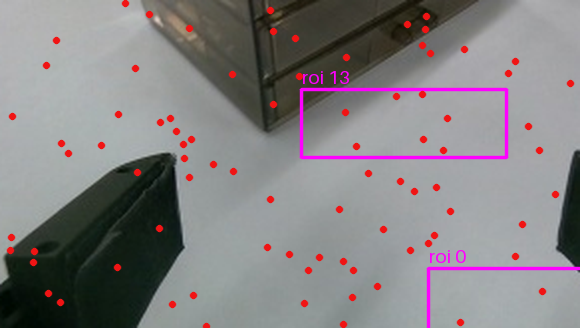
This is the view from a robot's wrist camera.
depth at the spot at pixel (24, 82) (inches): 10.5
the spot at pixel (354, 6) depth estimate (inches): 8.7
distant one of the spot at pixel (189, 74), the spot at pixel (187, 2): spot at pixel (189, 74)
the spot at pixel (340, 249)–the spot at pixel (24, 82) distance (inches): 8.3
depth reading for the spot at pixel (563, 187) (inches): 8.5
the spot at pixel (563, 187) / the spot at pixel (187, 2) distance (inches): 8.6
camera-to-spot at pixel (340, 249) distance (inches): 7.9
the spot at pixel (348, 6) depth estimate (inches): 8.5
